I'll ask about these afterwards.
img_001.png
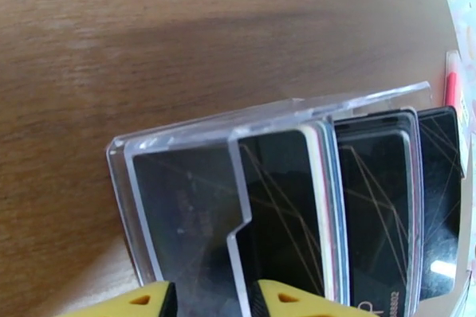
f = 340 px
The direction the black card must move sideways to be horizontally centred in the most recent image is left.
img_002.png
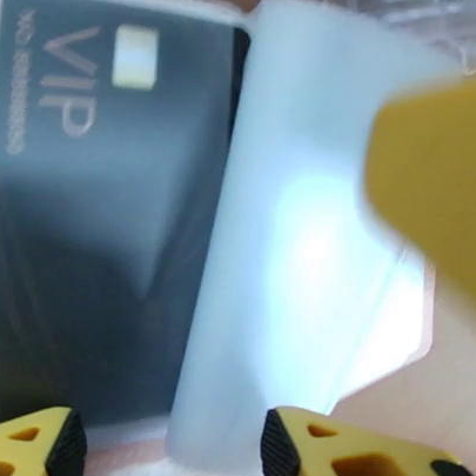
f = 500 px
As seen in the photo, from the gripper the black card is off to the left.
